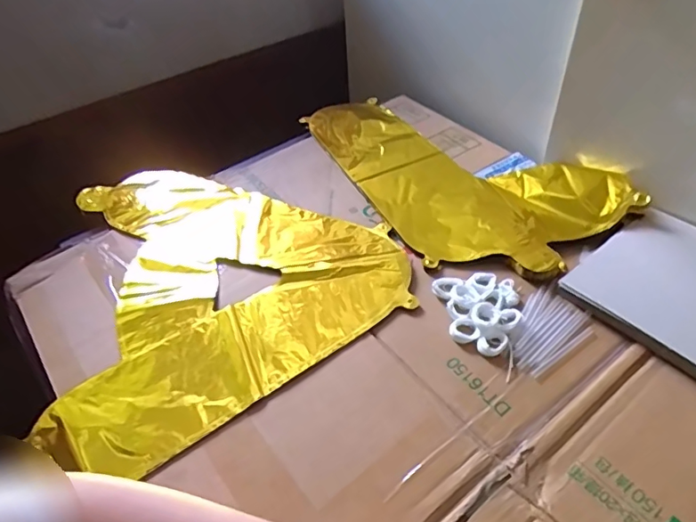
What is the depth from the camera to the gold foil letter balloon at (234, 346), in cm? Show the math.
Opposite edges: (28, 438), (409, 260)
Real size across the line of sight ≈ 43.5 cm
Apparent size = √((409 - 28)² + (438 - 260)²) = 421 px
Focal length ≈ 520 px
Depth = focal length × real size / apparent size = 520 × 43.5 / 421 = 53.7 cm
